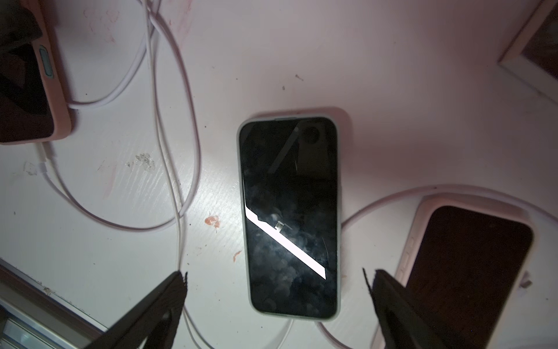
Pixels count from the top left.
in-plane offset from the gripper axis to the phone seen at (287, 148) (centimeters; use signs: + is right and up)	0.8, 4.0
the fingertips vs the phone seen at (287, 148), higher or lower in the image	lower
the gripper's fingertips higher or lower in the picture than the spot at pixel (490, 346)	higher
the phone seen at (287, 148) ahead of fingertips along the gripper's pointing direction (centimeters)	6.7
